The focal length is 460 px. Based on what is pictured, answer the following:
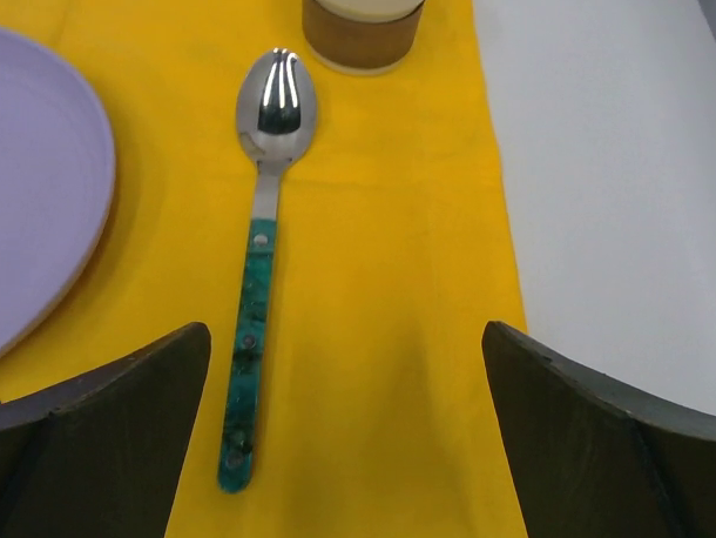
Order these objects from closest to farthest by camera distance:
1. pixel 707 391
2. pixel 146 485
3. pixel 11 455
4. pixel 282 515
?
pixel 11 455, pixel 146 485, pixel 282 515, pixel 707 391

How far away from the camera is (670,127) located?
0.960 feet

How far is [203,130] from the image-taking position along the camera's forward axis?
0.24m

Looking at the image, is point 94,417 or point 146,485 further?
point 146,485

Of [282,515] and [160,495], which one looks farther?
[282,515]

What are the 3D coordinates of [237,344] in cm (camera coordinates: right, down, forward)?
(-5.0, 3.2, 19.1)

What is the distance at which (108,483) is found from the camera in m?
0.09

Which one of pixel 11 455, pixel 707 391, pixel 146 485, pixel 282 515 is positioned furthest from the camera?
pixel 707 391

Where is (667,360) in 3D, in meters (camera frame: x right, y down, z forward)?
(0.151, 0.044, 0.221)

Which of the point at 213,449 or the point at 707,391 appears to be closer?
the point at 213,449

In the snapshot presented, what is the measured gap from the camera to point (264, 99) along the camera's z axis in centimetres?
22.9

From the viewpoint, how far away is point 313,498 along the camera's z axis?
17.5 cm

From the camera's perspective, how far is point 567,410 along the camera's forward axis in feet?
0.31

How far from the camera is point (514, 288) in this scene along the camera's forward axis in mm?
226

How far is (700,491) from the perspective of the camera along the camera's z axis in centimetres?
5.8

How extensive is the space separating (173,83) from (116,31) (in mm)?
53

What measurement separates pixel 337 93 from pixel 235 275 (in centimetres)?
12.6

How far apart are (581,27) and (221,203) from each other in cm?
28.4

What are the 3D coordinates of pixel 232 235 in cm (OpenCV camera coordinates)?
(-5.9, -1.6, 21.8)

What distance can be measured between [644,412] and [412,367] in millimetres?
125

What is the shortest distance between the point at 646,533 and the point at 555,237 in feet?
0.63

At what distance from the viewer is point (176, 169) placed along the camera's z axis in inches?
9.03

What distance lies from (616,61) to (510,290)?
0.674 ft
